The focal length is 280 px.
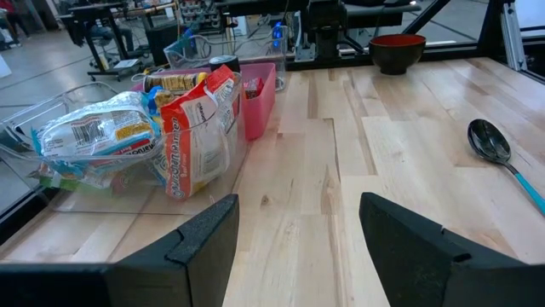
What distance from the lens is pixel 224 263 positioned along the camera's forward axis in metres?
0.085

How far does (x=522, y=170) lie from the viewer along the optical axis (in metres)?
0.302

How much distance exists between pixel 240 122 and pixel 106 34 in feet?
12.006

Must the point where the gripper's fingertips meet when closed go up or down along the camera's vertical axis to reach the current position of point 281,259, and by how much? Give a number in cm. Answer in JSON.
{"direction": "down", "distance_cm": 7.1}

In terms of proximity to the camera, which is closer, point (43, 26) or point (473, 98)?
point (473, 98)

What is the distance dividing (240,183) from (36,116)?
0.864 feet

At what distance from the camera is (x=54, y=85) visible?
2966 millimetres

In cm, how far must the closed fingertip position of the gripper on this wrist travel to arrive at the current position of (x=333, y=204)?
19.0

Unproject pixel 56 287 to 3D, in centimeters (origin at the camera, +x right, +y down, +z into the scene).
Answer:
(-2.9, 1.8, 3.6)

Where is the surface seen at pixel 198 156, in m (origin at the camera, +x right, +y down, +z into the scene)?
(-0.076, 0.000, 0.277)

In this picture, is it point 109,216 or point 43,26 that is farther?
point 43,26

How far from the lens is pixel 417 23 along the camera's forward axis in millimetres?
705

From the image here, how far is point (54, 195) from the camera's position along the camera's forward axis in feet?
1.112

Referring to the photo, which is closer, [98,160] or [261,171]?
[98,160]

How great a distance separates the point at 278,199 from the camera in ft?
1.002

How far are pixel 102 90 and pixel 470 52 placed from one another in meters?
0.763

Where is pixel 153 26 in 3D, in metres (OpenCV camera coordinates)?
(-1.261, -1.344, 2.848)

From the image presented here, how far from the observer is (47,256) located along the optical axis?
0.272 meters

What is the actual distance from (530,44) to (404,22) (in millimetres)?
457

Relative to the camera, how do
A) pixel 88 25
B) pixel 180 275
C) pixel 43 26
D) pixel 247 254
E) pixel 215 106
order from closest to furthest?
pixel 180 275 → pixel 247 254 → pixel 215 106 → pixel 88 25 → pixel 43 26

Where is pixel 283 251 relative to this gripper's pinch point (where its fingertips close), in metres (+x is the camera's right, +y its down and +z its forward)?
(-0.002, 0.067, 0.137)

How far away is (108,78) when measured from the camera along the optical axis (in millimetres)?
3185

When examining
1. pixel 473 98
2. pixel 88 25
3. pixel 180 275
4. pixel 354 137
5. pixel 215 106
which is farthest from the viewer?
pixel 88 25

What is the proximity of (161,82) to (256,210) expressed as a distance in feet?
1.027

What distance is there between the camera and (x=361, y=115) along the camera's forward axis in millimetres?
451

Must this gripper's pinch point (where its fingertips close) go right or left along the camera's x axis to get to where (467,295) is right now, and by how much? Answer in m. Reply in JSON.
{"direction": "right", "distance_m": 0.028}

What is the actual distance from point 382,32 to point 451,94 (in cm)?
65.7
